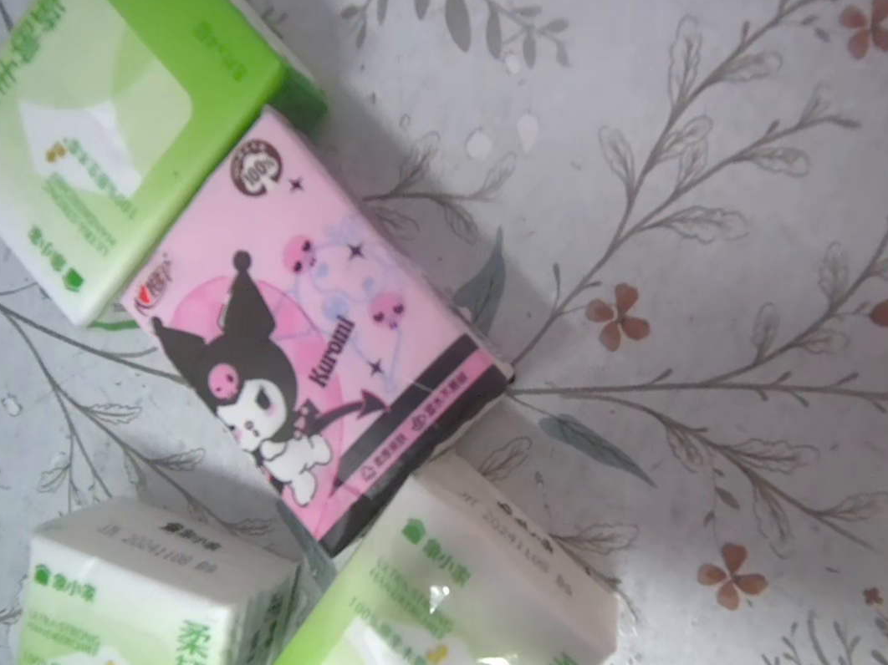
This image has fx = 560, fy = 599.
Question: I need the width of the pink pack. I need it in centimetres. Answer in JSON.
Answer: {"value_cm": 7.0}

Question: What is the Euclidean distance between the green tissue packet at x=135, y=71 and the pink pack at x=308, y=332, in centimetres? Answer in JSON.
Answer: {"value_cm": 6.2}

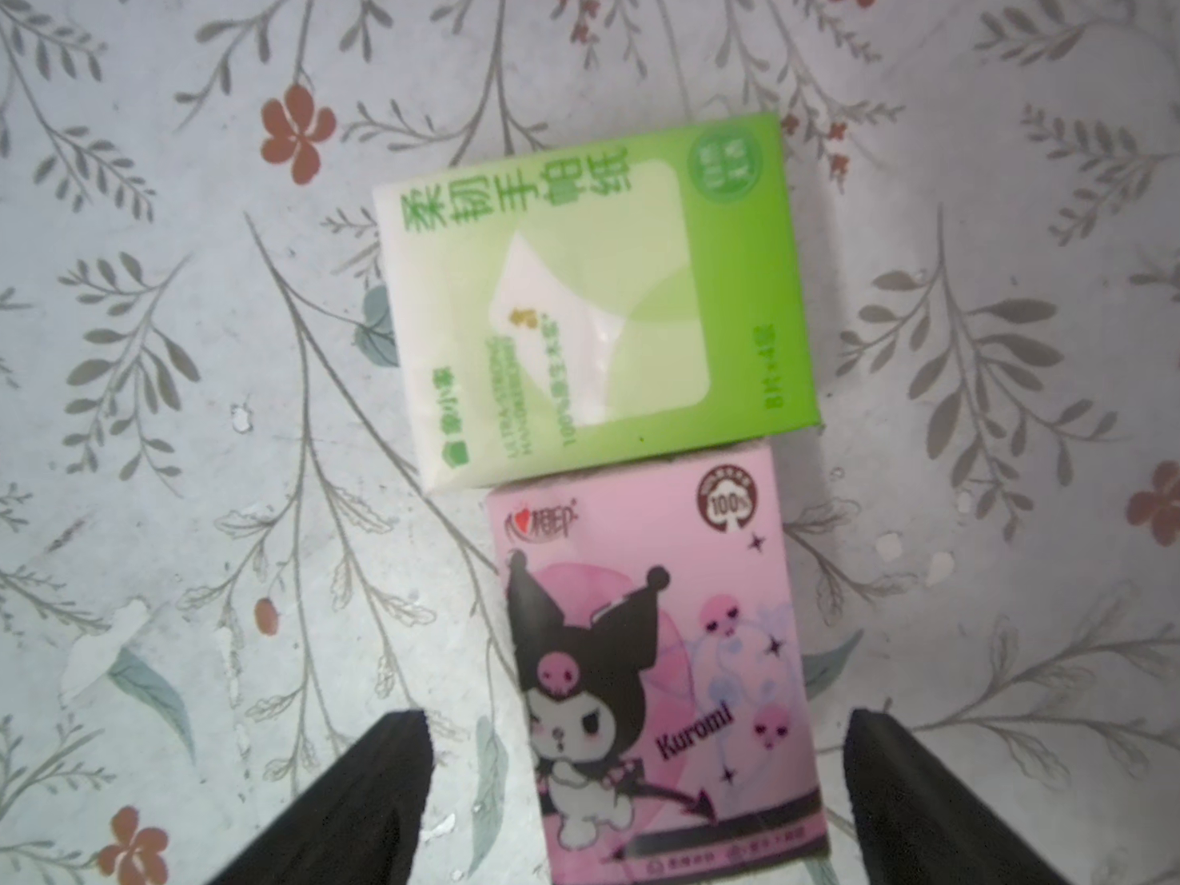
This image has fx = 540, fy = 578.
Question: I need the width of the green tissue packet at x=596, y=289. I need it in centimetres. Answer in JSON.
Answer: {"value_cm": 7.1}

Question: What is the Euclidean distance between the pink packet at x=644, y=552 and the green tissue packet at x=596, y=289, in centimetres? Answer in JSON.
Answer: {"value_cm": 4.4}

